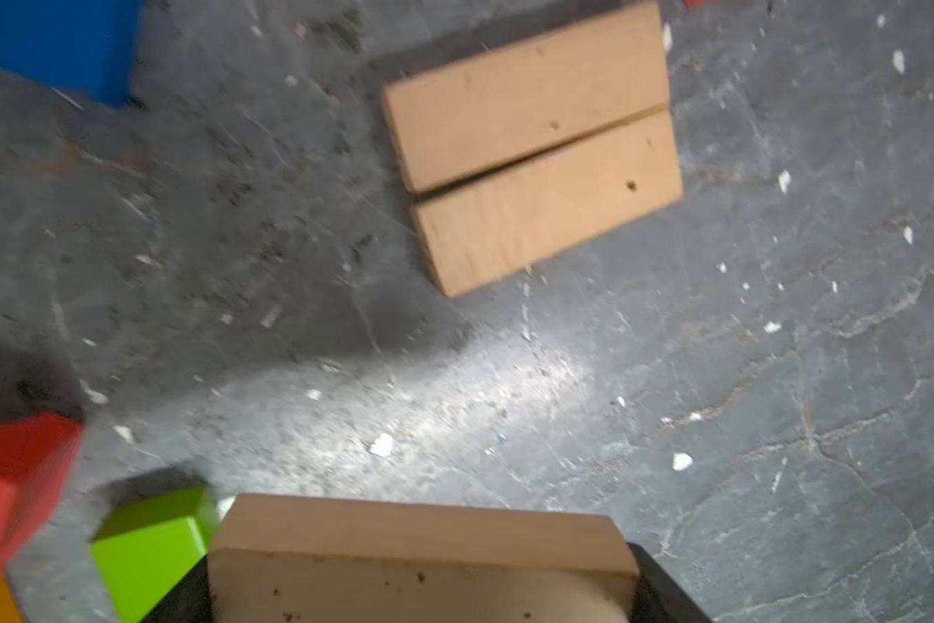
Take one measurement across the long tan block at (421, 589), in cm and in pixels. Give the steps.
Physical span ≈ 7.4 cm
Edge pixels: (210, 577), (631, 602)
Span in the image = sqrt((631 - 210)^2 + (602 - 577)^2) = 422 px
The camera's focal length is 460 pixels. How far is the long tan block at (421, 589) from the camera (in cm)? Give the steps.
Distance = focal length * physical span / span in the image = 460 * 7.4 / 422 = 8.1 cm
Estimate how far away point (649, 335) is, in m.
0.157
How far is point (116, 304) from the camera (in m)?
0.127
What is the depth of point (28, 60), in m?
0.099
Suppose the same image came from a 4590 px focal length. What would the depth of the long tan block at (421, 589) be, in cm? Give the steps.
Distance = focal length * physical span / span in the image = 4590 * 7.4 / 422 = 80.5 cm
